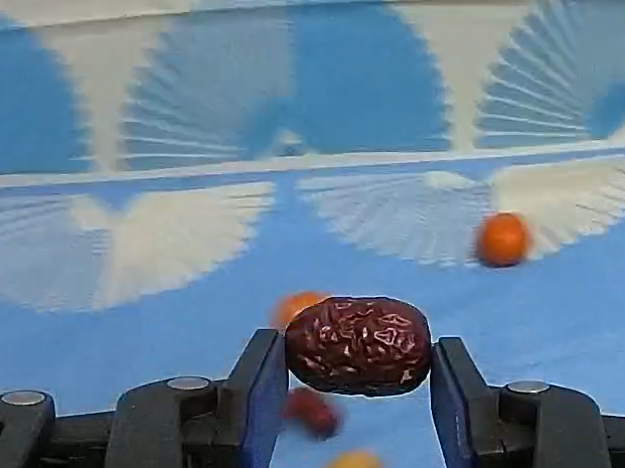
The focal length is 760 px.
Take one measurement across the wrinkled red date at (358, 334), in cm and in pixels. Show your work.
True span ≈ 1.9 cm
Opposite edges: (357, 394), (359, 297)
Apparent span = √((359 − 357)² + (394 − 297)²) = 97 px
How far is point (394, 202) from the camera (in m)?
0.583
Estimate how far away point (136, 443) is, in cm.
8.1
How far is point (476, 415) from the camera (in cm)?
10.2
